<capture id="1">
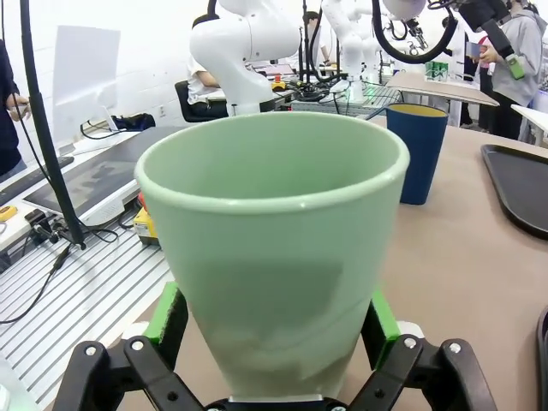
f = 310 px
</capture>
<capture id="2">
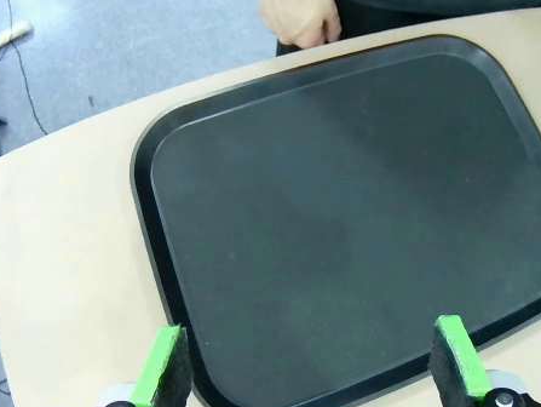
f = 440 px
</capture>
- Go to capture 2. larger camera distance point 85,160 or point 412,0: point 412,0
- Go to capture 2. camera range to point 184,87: 370mm
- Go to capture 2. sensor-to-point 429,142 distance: 348mm
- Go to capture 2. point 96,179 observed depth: 349mm
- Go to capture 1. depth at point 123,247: 558mm
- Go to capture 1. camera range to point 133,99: 2497mm
